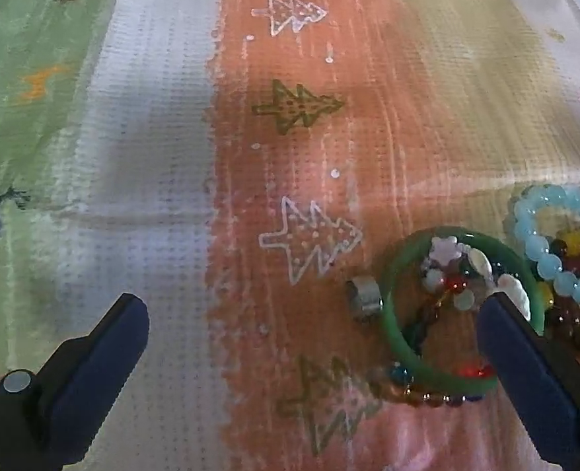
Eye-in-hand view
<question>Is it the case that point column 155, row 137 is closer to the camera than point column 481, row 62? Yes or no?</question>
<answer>yes</answer>
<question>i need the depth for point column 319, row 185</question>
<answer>6.7 inches</answer>
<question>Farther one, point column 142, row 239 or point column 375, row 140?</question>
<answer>point column 375, row 140</answer>
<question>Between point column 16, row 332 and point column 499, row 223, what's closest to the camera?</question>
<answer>point column 16, row 332</answer>
